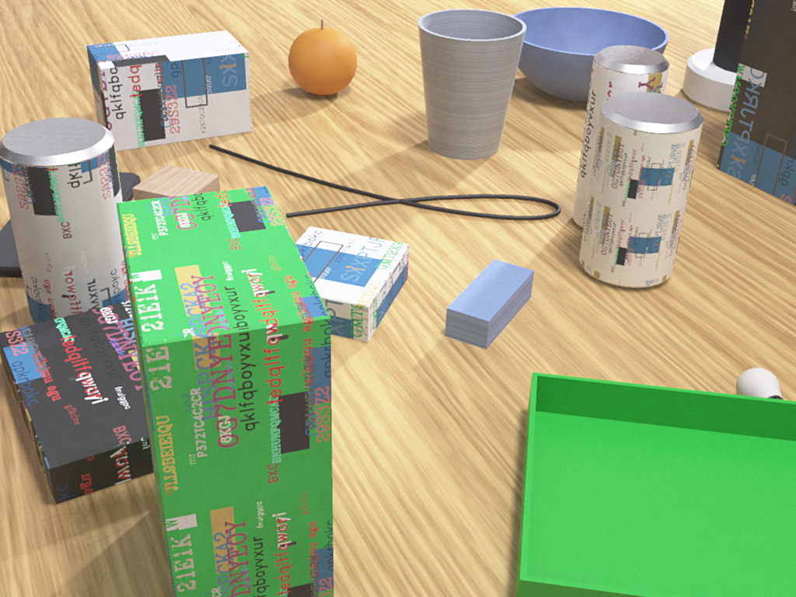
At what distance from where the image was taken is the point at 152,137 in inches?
33.92

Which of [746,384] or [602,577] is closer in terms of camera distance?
[602,577]

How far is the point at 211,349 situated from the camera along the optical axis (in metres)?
0.33

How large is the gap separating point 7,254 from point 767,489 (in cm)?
51.2

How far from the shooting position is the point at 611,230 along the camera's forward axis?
65.9cm

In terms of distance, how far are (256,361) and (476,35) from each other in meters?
0.61

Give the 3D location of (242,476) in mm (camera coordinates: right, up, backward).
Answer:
(-57, -65, -358)

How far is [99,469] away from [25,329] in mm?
128

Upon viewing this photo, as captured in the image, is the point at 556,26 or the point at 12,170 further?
the point at 556,26

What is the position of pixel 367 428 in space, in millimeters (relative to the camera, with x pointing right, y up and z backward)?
(-17, -73, -546)

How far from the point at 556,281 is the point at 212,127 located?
0.37 meters

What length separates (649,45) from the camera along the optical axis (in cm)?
101.3

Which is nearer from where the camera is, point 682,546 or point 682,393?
point 682,546

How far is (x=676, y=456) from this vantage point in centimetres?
52.8

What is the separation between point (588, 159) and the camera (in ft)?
2.37

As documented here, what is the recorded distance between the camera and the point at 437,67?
81.6 cm

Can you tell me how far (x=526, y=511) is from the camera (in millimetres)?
455

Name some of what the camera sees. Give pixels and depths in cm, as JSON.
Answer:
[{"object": "bowl", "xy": [579, 38], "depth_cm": 106.0}, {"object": "can", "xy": [639, 188], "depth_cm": 63.6}]
